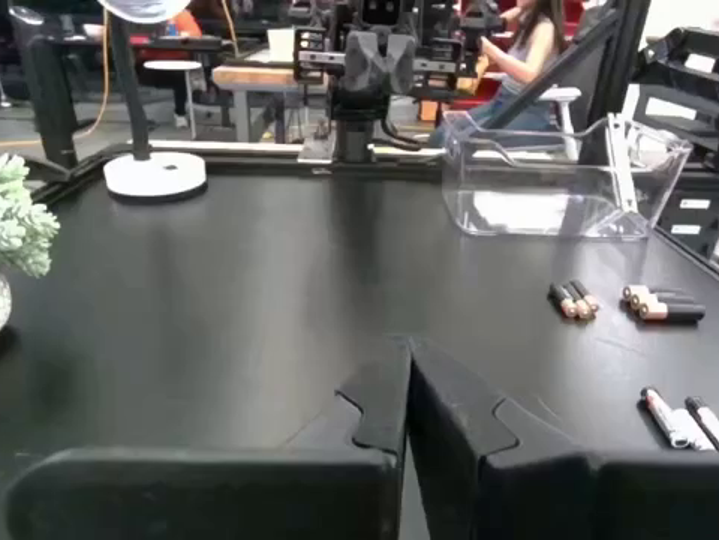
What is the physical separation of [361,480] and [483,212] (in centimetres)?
52.7

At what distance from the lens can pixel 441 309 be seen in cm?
37.7

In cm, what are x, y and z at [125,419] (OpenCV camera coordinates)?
(-13.4, 8.5, 27.5)

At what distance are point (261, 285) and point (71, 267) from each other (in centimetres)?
18.8

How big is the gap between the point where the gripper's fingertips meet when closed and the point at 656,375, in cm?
27.0

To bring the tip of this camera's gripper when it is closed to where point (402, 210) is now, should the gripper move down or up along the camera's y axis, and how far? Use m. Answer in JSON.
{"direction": "up", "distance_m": 0.090}

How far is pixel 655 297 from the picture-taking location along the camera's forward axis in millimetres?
384

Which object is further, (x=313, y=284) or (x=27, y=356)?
(x=313, y=284)

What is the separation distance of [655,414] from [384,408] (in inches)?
10.62

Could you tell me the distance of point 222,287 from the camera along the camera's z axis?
40.8 cm

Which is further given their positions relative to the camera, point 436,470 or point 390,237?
point 390,237

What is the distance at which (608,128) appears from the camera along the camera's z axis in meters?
0.62

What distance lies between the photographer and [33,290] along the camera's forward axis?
0.41 m

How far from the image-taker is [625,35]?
2.251 ft

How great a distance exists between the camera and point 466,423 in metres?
0.07

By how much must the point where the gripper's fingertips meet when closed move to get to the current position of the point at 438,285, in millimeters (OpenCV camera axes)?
(56, -7, 303)

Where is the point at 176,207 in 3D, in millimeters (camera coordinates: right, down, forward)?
(-220, -74, 584)

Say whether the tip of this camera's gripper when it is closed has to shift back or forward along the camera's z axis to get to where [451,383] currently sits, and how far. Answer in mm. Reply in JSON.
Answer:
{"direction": "back", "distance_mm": 30}

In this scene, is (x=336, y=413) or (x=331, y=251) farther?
(x=331, y=251)

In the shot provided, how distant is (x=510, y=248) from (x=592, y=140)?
0.27 metres

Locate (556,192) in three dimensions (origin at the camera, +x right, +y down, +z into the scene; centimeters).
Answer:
(21.6, -8.4, 52.9)

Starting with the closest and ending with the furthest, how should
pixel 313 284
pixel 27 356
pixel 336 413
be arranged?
pixel 336 413 → pixel 27 356 → pixel 313 284

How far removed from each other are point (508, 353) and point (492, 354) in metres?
0.01

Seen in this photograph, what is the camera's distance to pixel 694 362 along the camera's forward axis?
32.3 centimetres

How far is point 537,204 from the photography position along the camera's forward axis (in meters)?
0.53

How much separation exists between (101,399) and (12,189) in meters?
0.21

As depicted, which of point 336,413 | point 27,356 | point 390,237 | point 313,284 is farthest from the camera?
point 390,237
